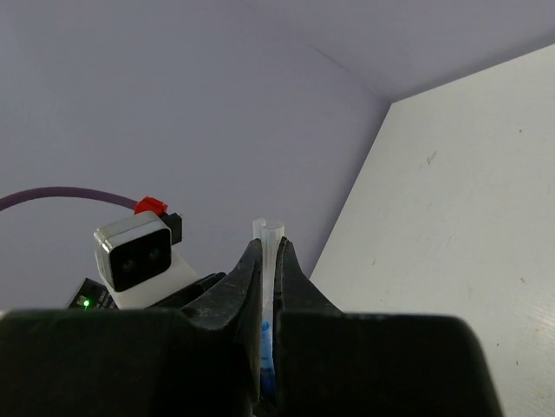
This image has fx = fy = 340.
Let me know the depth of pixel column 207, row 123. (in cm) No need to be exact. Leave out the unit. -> 77
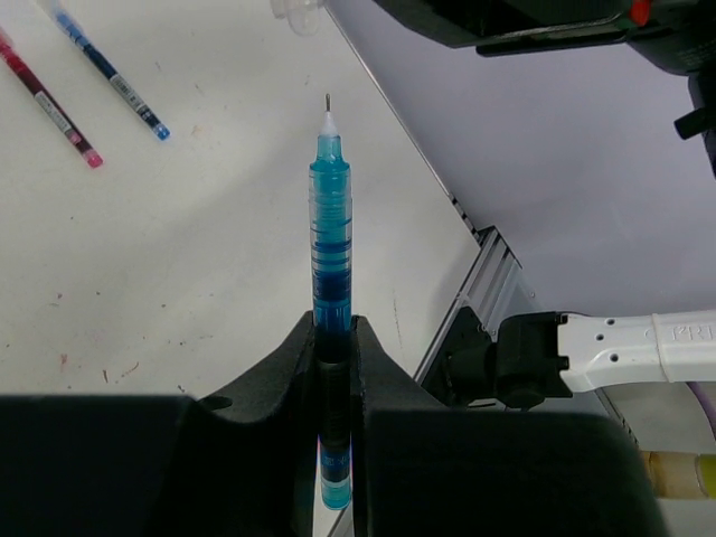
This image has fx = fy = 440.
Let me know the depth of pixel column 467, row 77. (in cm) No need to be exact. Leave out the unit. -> 61
